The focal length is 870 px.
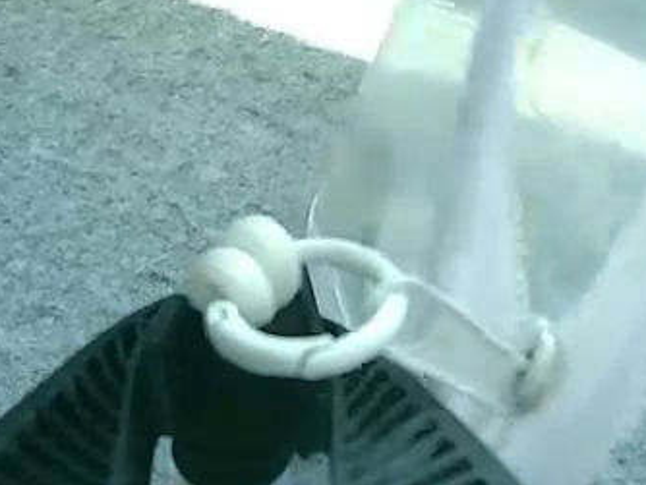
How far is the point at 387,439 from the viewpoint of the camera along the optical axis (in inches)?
3.93

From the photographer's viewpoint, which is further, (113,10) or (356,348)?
(113,10)

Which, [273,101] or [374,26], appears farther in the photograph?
[374,26]

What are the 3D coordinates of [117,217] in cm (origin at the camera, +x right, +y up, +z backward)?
(-7.3, 0.9, -30.8)

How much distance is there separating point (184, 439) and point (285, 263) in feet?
0.093

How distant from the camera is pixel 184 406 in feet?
0.381

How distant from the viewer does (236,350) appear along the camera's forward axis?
0.103 m

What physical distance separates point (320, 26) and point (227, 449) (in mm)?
291

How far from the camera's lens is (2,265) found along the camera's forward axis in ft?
0.968

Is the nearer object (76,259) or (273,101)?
(76,259)

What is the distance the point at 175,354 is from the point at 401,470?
0.035 meters

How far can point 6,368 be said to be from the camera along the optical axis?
27.0 cm

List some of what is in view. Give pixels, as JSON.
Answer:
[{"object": "ring", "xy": [291, 310]}]

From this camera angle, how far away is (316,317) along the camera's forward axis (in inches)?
4.54

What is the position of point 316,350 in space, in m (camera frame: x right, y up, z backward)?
(-0.001, -0.013, -0.106)

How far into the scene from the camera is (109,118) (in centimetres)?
34.2

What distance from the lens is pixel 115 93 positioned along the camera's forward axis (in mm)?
352

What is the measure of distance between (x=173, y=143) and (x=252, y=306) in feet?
0.774
